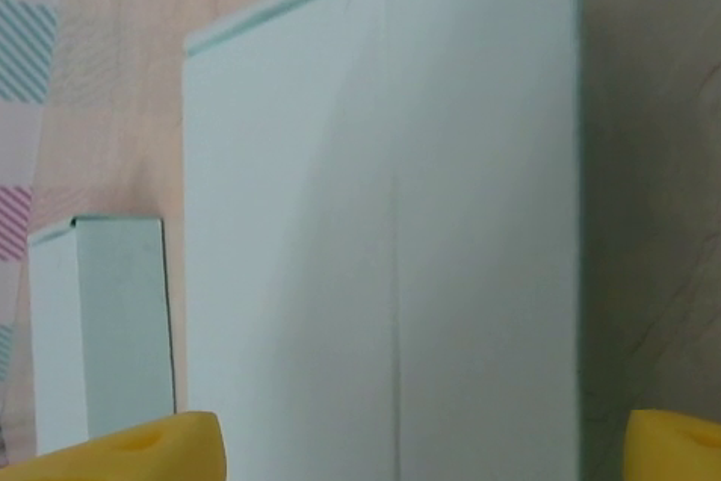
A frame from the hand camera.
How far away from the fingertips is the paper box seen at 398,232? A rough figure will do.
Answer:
0.04 meters
